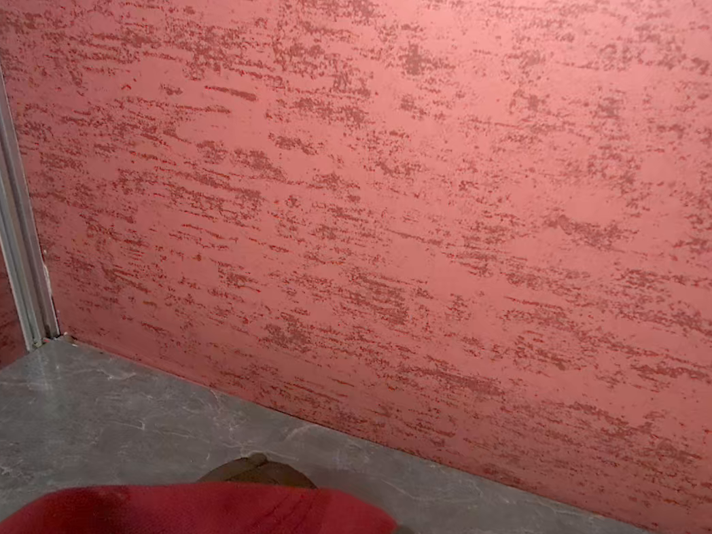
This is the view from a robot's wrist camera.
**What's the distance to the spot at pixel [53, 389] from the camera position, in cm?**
64.5 cm

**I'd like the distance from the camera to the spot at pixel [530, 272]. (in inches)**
17.9 in

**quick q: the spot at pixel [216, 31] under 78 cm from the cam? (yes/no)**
yes

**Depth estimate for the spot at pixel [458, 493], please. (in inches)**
21.1 in

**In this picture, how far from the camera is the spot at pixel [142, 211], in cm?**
62.6 cm

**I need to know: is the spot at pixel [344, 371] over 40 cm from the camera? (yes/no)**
yes

